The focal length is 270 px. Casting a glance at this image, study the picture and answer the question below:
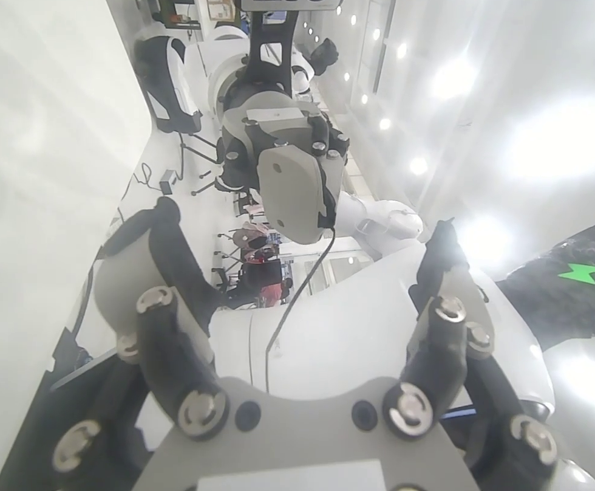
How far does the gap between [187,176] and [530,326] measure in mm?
3189

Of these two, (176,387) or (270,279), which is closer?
(176,387)

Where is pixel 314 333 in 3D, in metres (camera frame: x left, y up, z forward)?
(-0.027, -0.132, 0.424)

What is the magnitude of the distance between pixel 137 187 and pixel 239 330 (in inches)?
77.40

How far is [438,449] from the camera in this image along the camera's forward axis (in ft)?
0.18

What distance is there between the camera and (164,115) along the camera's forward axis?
230.0 cm

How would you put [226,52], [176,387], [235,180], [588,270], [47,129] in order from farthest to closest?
1. [588,270]
2. [47,129]
3. [226,52]
4. [235,180]
5. [176,387]

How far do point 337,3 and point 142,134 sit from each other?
0.59 meters

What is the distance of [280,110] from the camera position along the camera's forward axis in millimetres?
193

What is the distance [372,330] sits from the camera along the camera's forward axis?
404 millimetres

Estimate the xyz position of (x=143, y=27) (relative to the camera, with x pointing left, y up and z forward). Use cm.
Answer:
(127.3, 181.6, 218.3)

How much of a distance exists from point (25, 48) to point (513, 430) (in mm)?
530

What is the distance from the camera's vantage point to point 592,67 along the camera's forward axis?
2.65 m

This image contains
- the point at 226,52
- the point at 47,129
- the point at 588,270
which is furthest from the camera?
the point at 588,270

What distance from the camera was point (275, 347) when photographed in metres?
0.42

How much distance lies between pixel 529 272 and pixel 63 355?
1.10m

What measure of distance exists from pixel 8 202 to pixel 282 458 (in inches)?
15.39

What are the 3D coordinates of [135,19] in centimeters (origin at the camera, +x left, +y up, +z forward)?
(127.1, 179.1, 207.0)

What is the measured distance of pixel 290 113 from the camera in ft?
0.62

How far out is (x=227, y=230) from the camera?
446.9 centimetres

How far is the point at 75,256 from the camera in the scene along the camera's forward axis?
0.39 metres

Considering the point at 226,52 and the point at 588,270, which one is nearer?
the point at 226,52
